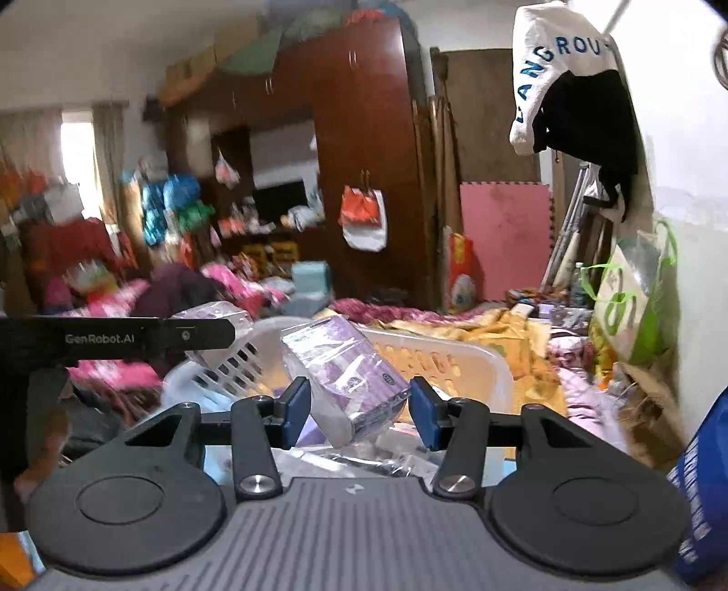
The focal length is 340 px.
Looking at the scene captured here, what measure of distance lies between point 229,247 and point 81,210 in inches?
59.97

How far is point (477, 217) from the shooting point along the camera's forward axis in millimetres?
2483

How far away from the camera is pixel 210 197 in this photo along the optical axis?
2.942 metres

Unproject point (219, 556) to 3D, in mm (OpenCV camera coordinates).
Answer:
(-21, 38, 38)

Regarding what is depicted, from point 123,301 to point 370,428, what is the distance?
6.833ft

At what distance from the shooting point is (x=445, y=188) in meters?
2.412

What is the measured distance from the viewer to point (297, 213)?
2.724 m

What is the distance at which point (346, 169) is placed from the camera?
2.342 meters

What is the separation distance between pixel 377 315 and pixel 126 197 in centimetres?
327.9

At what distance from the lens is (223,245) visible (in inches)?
118.12

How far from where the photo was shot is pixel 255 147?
3.152 m

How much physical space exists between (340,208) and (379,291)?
2.260 ft

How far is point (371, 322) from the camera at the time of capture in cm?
125.0

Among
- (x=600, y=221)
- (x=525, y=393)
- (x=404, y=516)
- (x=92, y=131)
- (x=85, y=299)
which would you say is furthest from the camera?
(x=92, y=131)

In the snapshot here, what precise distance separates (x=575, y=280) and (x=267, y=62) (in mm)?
2737

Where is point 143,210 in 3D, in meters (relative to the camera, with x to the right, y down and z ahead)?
(-2.183, -0.952, 2.823)

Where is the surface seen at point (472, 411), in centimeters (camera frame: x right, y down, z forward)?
(3.2, 3.0, 9.0)

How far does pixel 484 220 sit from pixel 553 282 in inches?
41.51

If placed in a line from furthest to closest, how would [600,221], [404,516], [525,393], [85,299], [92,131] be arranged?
[92,131] → [85,299] → [600,221] → [525,393] → [404,516]

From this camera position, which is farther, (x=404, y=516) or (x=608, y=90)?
(x=608, y=90)

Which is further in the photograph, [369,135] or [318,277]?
[318,277]

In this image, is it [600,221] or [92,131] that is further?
[92,131]

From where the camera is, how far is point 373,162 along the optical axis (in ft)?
7.387
